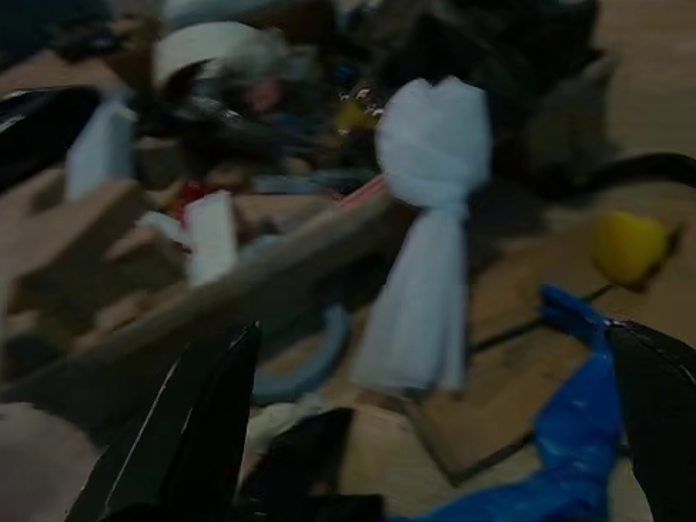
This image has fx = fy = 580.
Does the spot at pixel <481, 285> fall at a range of less than 5in from the camera?
=> no
Distance between the spot at pixel <410, 196> and the spot at pixel <481, 285> please
Give it in inches. Answer in a sentence.
=> The spot at pixel <481, 285> lies at a distance from the spot at pixel <410, 196> of about 2in.
Q: distance between the spot at pixel <458, 163> and the spot at pixel <213, 72>, in inches? Answer in a sentence.
=> The direct distance between the spot at pixel <458, 163> and the spot at pixel <213, 72> works out to 6in.
Next: the spot at pixel <410, 196> or the spot at pixel <72, 347>, which is closer to the camera? Answer in a sentence.
=> For the spot at pixel <410, 196> versus the spot at pixel <72, 347>, closer to the camera is the spot at pixel <410, 196>.
How much farther than the spot at pixel <691, 407> is the spot at pixel <458, 163> from the camera, in inches? Answer in a sentence.
=> The spot at pixel <458, 163> is more remote from the camera than the spot at pixel <691, 407> by 6in.
Can you measure the spot at pixel <368, 430> to the spot at pixel <691, 407>, in inches? Answer in a sentence.
=> The straight-line distance between the spot at pixel <368, 430> and the spot at pixel <691, 407> is 6in.
